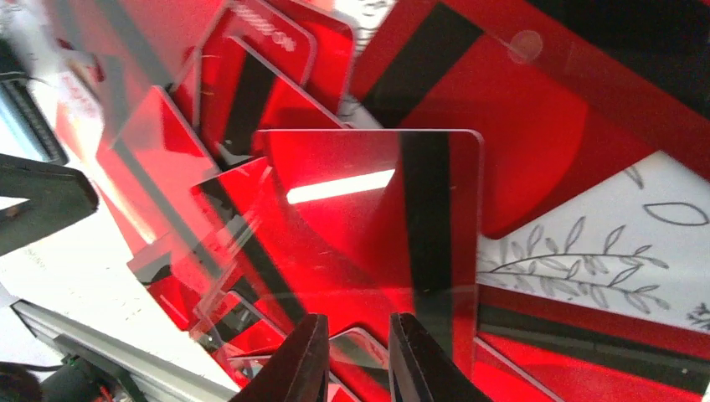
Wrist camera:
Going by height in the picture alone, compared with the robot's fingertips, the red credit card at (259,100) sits higher.
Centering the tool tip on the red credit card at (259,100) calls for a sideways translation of 0.029 m left.
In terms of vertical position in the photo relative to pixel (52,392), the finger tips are further up.
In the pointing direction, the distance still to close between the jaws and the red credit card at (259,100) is 0.027 m.
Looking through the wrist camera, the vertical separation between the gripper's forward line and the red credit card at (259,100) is 0.055 m up.
